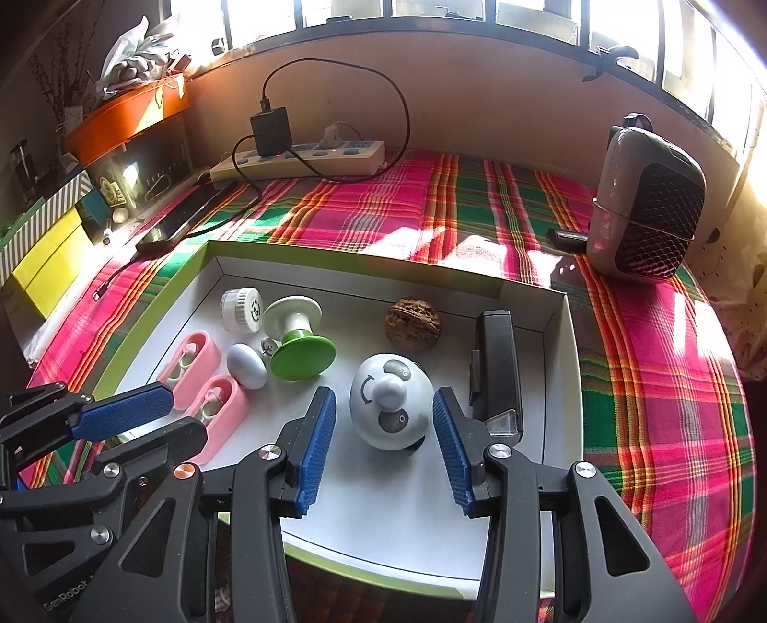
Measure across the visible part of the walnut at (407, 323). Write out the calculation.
Real size ≈ 2.9 cm
Edges: (385, 317), (439, 333)
Size in pixels = √((439 - 385)² + (333 - 317)²) = 56 px
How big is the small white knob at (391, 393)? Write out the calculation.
Real size ≈ 1.5 cm
Edges: (378, 380), (403, 405)
Size in pixels = √((403 - 378)² + (405 - 380)²) = 35 px
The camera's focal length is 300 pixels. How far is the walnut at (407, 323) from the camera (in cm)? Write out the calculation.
Distance = focal length × real size / size in pixels = 300 × 2.9 / 56 = 15.5 cm
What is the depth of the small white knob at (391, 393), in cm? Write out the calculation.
Distance = focal length × real size / size in pixels = 300 × 1.5 / 35 = 12.9 cm
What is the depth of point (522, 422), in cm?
10.6
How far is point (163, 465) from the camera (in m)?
0.077
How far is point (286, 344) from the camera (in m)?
0.128
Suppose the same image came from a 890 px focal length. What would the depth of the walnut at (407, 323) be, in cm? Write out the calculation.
Distance = focal length × real size / size in pixels = 890 × 2.9 / 56 = 46.1 cm
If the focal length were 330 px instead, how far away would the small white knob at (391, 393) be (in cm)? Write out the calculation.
Distance = focal length × real size / size in pixels = 330 × 1.5 / 35 = 14.1 cm
